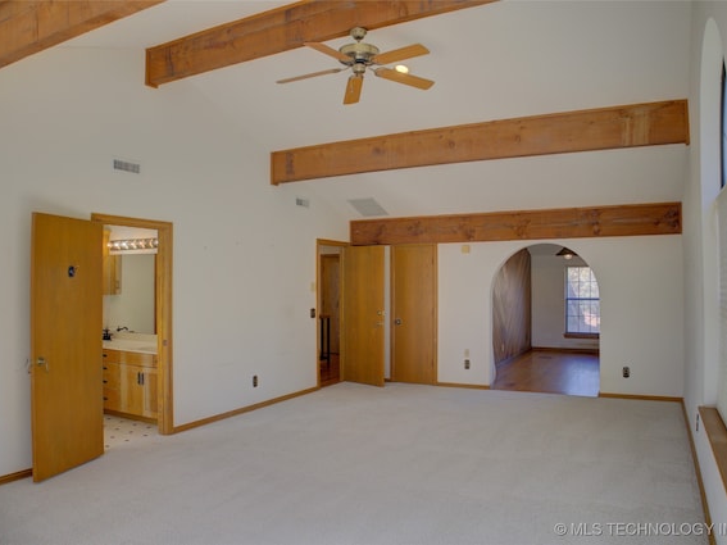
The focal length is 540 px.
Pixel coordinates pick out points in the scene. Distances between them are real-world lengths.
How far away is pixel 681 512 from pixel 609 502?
41 cm

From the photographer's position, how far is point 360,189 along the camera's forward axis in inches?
278

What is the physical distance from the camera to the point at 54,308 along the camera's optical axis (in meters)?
4.05

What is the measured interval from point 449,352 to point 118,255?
14.8 ft

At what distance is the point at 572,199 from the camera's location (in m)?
6.44

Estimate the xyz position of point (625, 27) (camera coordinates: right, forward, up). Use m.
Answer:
(1.75, 3.56, 1.64)

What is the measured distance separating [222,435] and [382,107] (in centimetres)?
342

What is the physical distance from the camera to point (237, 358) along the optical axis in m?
5.88

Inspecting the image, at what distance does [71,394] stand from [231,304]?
191 cm

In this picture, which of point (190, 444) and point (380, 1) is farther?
point (190, 444)

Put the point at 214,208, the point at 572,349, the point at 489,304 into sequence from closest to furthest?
the point at 214,208
the point at 489,304
the point at 572,349

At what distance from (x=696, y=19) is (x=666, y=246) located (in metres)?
3.99

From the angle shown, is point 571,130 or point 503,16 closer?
point 503,16

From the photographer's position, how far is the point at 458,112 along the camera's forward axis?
5.00 m

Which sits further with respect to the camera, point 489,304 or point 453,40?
point 489,304

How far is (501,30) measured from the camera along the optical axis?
12.4 feet

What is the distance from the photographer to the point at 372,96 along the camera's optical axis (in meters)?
4.93

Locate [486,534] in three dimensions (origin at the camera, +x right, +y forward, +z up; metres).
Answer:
(0.70, 3.05, -1.49)

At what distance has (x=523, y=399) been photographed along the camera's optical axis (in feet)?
21.6

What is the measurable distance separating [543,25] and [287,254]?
3978mm

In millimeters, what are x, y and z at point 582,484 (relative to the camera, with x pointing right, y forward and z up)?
(1554, 3790, -1500)

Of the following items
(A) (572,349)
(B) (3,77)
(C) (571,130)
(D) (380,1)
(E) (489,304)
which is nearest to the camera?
(D) (380,1)

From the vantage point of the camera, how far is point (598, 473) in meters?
3.99
